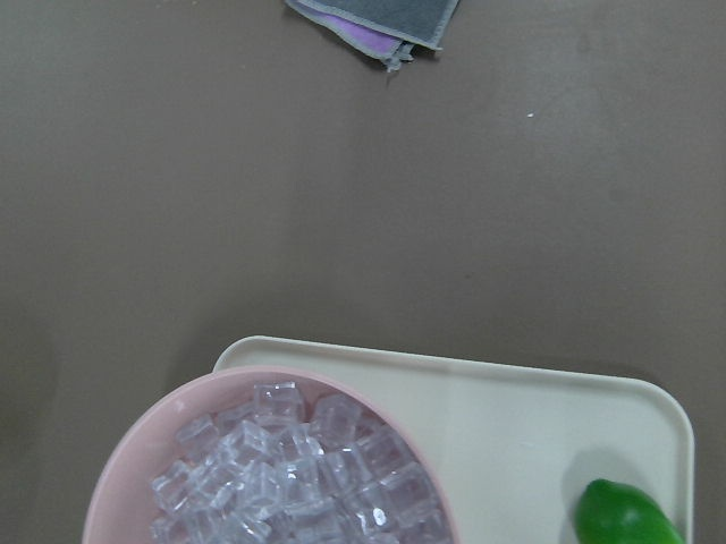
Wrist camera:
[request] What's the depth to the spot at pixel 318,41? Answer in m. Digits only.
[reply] 0.412
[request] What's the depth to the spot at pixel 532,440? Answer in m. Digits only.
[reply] 0.335
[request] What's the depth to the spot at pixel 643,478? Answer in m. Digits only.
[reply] 0.319
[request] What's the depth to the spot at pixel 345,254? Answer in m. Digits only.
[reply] 0.382
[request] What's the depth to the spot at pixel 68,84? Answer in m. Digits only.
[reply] 0.451
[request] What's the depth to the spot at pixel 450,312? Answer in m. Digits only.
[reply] 0.360
